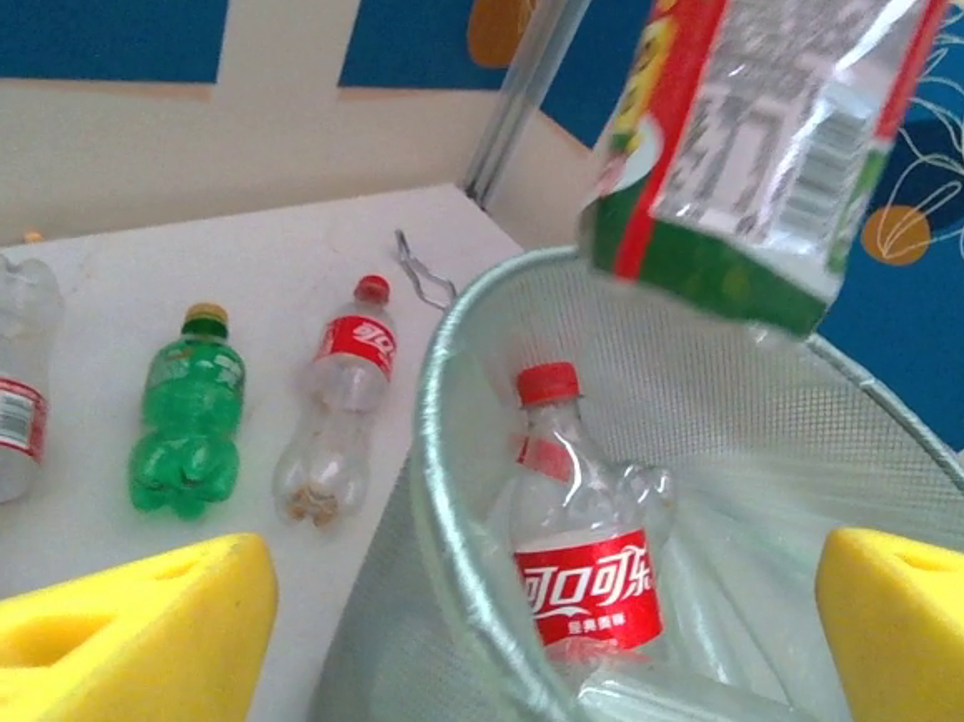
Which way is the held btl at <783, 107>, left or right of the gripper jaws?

right

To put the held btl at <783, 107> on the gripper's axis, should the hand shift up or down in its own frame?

up

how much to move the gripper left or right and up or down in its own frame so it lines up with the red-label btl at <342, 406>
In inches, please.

5.5 in to the left, 7.3 in down

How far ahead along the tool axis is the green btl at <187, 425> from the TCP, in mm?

about 260 mm

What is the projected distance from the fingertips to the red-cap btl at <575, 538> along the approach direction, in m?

about 0.146 m

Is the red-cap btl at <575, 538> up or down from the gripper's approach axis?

down

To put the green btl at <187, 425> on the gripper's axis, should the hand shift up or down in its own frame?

down

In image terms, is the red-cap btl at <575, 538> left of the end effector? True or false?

false

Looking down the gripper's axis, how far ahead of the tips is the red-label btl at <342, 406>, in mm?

about 324 mm

